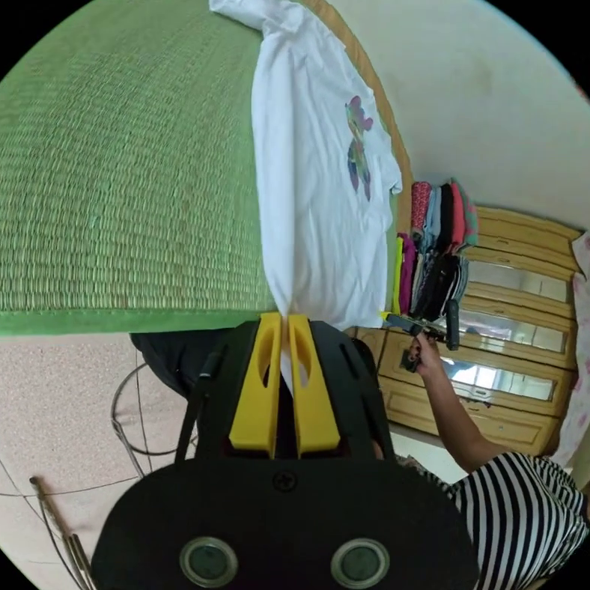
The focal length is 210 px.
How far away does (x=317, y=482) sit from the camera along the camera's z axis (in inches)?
1.59

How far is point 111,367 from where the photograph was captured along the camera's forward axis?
516 mm

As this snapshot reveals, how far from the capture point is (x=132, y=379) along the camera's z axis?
57.8cm

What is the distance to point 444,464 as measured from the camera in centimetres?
128.2

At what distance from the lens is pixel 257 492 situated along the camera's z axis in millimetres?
37

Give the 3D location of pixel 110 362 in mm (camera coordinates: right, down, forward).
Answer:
(-622, 205, 512)

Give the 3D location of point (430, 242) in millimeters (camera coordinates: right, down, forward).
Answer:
(784, -325, 1069)

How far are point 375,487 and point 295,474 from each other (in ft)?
0.074

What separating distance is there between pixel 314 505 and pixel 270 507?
0.036ft

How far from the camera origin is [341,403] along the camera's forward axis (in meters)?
0.069

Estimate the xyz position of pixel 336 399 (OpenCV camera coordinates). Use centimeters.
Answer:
(1.6, 3.8, 7.1)

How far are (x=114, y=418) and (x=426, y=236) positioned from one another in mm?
1716

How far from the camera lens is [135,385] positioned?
584mm

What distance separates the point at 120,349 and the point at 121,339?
0.114 ft

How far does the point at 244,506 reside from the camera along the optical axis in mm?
34

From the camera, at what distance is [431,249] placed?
105.8 centimetres
